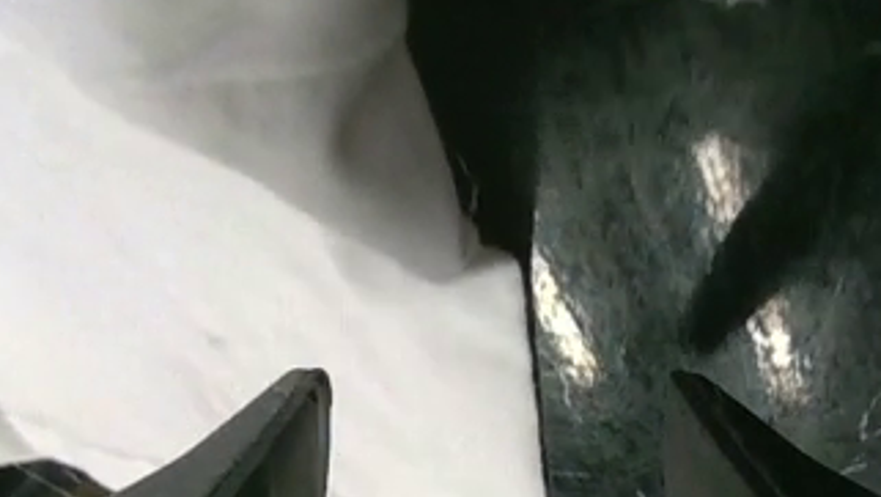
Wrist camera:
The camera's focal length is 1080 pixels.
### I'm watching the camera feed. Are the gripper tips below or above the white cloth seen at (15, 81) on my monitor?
below

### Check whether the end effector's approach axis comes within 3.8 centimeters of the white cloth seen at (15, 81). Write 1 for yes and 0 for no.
0

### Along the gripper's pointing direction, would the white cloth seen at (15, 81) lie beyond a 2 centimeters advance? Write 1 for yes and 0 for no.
1

